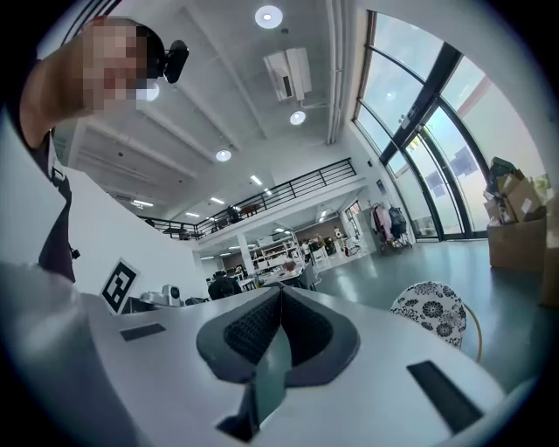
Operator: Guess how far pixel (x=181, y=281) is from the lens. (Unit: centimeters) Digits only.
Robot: 294.0
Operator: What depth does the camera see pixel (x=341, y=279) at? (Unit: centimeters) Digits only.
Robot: 313.6
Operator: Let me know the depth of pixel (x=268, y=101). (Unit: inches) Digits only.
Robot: 145.5
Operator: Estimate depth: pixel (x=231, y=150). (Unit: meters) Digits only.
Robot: 5.574
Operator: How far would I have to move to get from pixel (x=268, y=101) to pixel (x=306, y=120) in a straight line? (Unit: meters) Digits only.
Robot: 1.794
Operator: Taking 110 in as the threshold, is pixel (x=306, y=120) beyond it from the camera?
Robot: Yes
